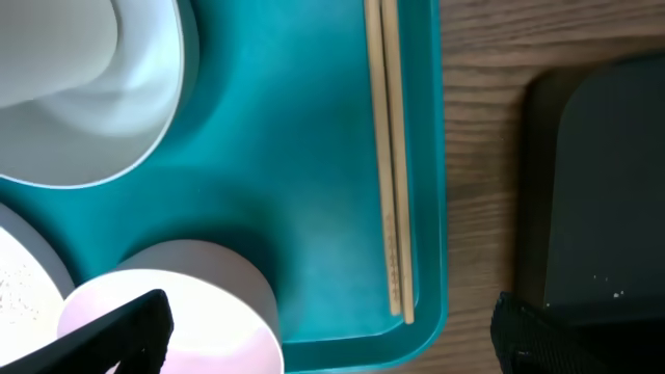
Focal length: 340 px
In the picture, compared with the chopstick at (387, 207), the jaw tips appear lower.
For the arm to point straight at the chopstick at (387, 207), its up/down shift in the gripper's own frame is 0.8in down.
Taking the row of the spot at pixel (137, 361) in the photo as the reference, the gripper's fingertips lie above it.
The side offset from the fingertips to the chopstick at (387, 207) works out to 1.3in right.
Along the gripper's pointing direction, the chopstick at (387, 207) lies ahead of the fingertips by 3.9in.
